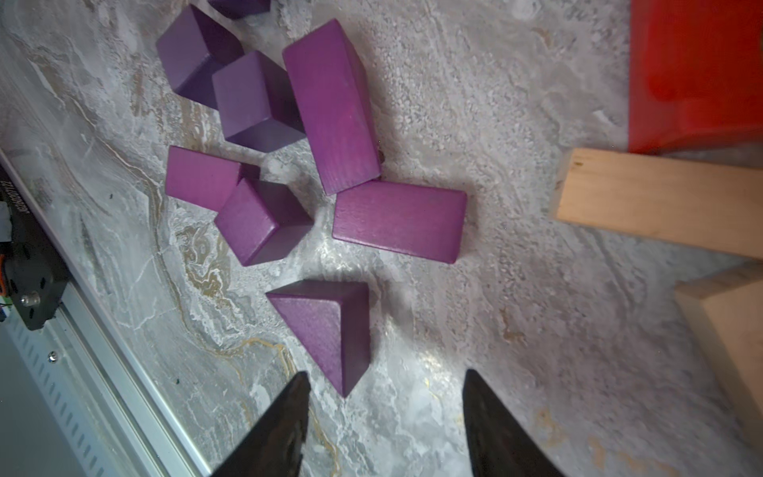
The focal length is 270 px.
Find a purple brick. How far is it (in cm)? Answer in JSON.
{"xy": [324, 66], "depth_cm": 11.6}
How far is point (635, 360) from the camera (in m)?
0.10
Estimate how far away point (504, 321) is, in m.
0.12
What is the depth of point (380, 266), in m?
0.14
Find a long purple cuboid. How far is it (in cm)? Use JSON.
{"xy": [390, 216], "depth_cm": 11.9}
